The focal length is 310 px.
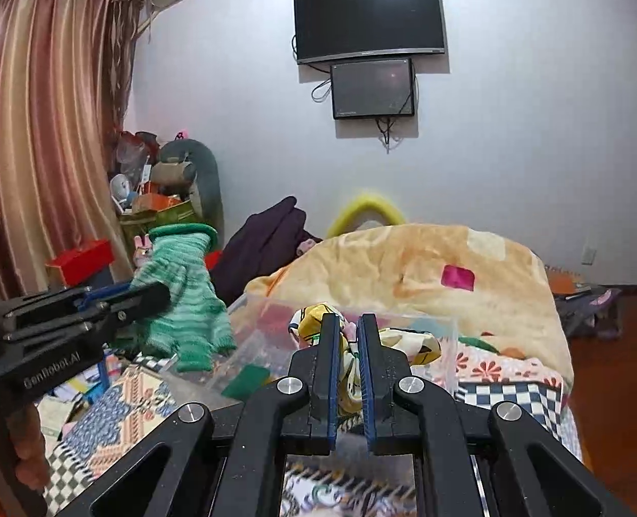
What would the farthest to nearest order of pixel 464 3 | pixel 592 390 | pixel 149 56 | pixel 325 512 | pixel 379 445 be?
pixel 149 56, pixel 464 3, pixel 592 390, pixel 325 512, pixel 379 445

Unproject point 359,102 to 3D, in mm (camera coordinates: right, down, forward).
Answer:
(183, -735, 1355)

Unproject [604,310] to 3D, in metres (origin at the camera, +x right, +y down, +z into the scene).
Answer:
(1.286, 0.254, 0.976)

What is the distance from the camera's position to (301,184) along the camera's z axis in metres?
1.695

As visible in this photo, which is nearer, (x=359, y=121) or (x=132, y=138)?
(x=359, y=121)

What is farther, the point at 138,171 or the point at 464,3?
the point at 138,171

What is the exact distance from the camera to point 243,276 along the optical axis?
36.36 inches

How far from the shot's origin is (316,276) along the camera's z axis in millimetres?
842

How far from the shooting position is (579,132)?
107.9 cm

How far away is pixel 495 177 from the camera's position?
1.342 meters

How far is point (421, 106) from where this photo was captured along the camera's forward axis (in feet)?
4.374

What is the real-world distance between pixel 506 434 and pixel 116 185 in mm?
2179

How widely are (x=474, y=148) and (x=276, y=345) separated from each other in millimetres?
1383

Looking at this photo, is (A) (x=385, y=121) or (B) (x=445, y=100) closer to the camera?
(B) (x=445, y=100)

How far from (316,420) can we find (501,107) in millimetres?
1611

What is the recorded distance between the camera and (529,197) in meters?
1.313

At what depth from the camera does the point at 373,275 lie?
0.806 metres

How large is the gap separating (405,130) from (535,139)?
670 millimetres

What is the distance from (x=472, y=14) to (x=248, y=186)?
61.40 inches

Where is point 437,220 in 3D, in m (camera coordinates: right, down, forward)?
(0.607, -0.196, 1.532)

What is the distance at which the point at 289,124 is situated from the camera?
158.5 cm

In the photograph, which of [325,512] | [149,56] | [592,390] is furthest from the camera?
[149,56]

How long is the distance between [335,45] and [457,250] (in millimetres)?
1164
